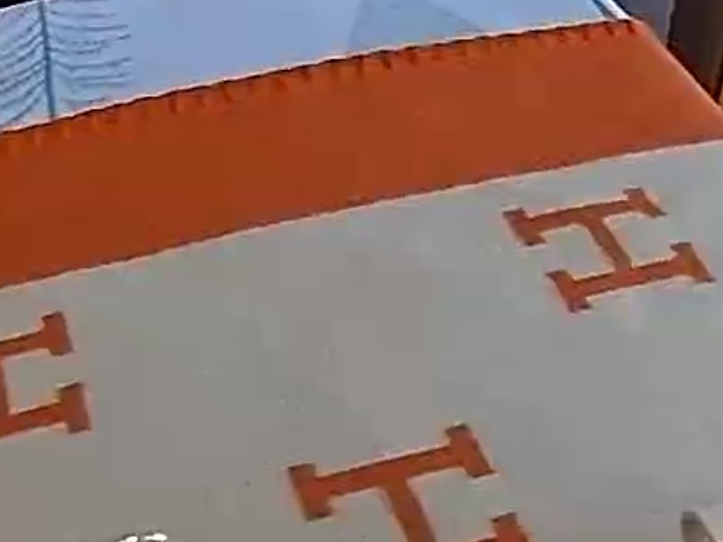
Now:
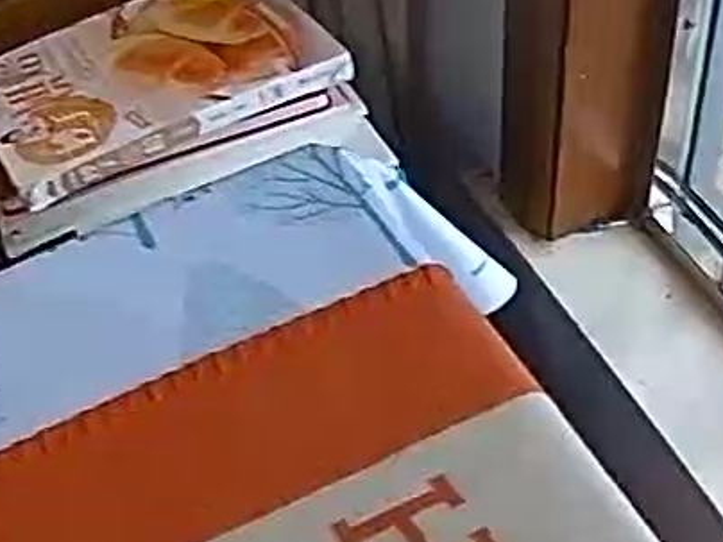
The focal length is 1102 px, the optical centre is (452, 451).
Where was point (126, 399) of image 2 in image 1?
[277, 78]
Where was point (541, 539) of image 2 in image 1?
out of view
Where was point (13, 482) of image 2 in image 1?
[128, 134]
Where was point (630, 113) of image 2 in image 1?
out of view
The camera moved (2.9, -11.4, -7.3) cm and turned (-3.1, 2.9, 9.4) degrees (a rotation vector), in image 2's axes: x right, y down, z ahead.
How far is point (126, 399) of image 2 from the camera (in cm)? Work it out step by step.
In image 1: (277, 78)
Lens distortion: too large to triangulate
Depth by eye ≈ 42.3 cm
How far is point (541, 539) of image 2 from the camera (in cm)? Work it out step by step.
In image 1: out of view, so can't triangulate
Depth by eye ≈ 38.6 cm
